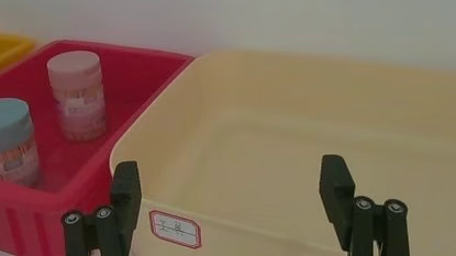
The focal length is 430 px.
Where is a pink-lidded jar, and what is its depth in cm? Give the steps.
Position in the image: (73, 70)
Endpoints: (72, 52), (84, 139)
Apparent span = √((84 - 72)² + (139 - 52)²) = 88 px
Real span ≈ 8.8 cm
Depth = focal length × real span / apparent span = 430 × 8.8 / 88 = 43.0 cm
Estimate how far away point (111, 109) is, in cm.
49.1
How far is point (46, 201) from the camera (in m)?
0.26
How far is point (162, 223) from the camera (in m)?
0.25
